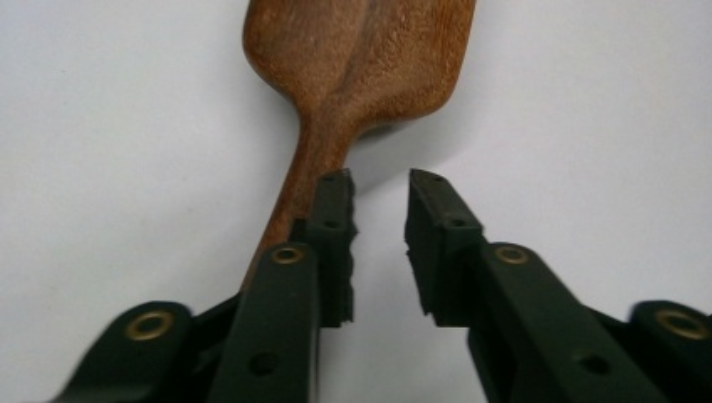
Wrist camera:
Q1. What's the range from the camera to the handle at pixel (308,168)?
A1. 12.1 centimetres

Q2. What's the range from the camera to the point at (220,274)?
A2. 13.5 centimetres

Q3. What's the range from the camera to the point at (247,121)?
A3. 15.5 centimetres

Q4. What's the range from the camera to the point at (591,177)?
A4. 16.2 centimetres

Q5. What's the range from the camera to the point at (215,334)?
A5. 6.8 centimetres

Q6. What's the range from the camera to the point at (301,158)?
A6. 12.2 centimetres

